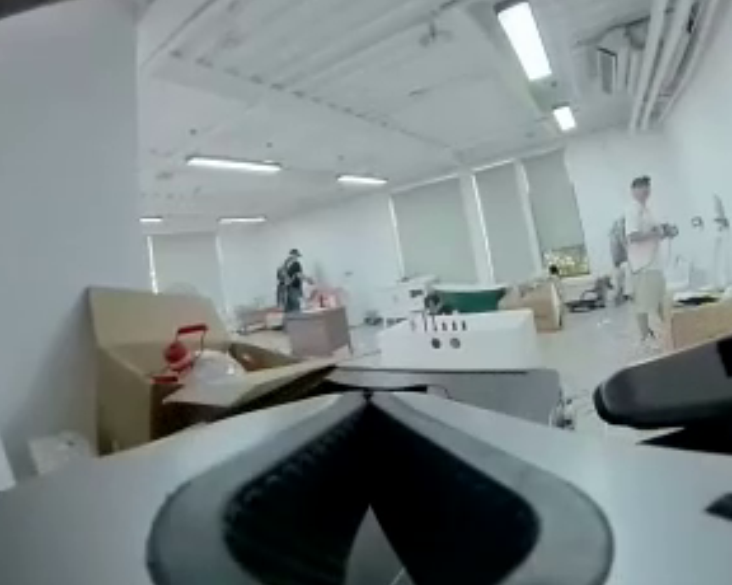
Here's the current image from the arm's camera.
Looking through the camera, the point at (692, 268) is about 3.22 meters away.
Between the point at (242, 286) and the point at (479, 220), the one closer to the camera is the point at (479, 220).
The scene depth at the point at (385, 260) is 5.71 meters.
The distance between the lens and the point at (100, 273) is 1.30 meters.
In camera coordinates, the point at (59, 395) has a depth of 1.17 meters.
The point at (443, 62) lies at roughly 2.70 meters from the camera.
As the crow flies, the point at (443, 62) to the point at (385, 260) is 3.33 meters.
